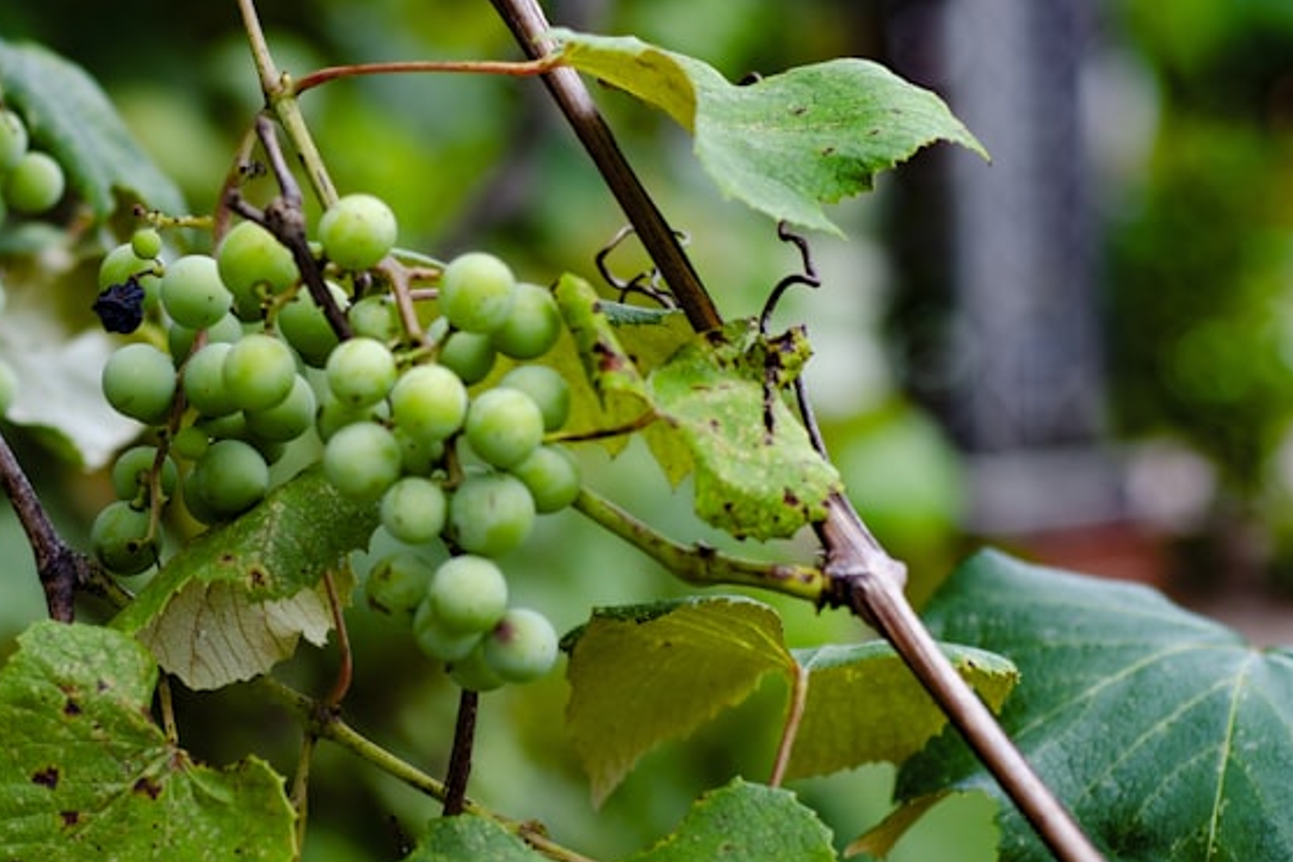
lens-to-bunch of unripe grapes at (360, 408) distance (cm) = 58.9
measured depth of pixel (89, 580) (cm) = 65.5
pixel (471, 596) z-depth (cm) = 58.2
